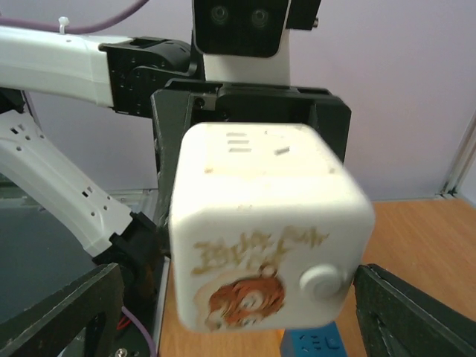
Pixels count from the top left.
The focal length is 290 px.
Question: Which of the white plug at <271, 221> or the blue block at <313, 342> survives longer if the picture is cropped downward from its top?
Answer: the blue block

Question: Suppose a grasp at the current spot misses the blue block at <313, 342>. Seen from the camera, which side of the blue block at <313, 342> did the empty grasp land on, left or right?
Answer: left

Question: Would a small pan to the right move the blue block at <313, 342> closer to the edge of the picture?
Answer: no

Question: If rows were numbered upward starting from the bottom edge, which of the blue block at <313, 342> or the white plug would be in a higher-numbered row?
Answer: the white plug

